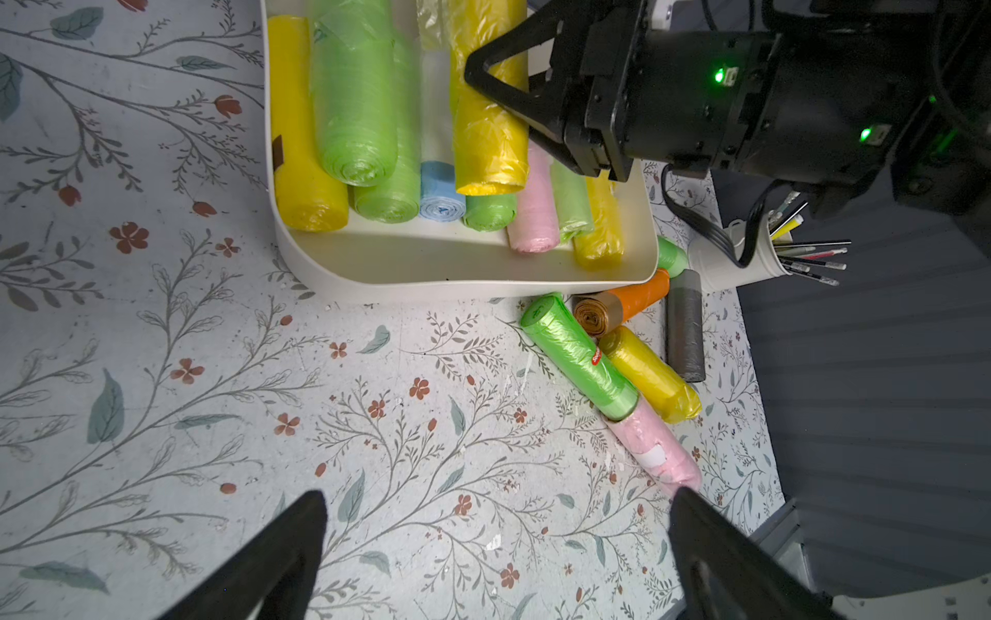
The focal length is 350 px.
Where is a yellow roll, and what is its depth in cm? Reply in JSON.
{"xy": [311, 197], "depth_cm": 22.1}
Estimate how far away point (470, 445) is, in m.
0.297
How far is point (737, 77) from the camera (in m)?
0.148
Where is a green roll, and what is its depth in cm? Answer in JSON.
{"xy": [548, 324], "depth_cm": 32.4}
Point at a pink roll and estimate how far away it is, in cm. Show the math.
Position in the image: (641, 431)
Edges: (641, 465), (675, 437)
Apparent size = √((675 - 641)² + (465 - 437)²) = 44 px
Physical size ≈ 4.6 cm
Distance = focal length × physical size / apparent size = 350 × 4.6 / 44 = 36.6 cm
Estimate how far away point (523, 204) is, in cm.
32.7
